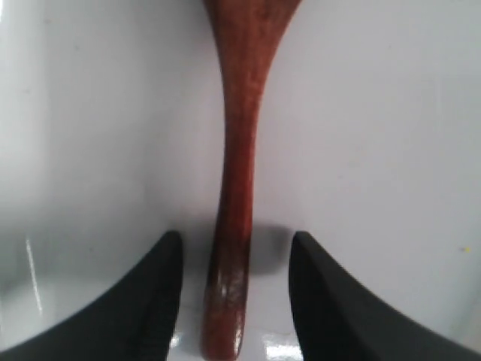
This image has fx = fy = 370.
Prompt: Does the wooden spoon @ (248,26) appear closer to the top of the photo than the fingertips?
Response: Yes.

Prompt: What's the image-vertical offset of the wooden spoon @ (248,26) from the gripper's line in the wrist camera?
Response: Up 7.2 cm.

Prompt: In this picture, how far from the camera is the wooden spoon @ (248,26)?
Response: 9.0 cm.

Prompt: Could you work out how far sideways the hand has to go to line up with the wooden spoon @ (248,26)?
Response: Right 0.3 cm.

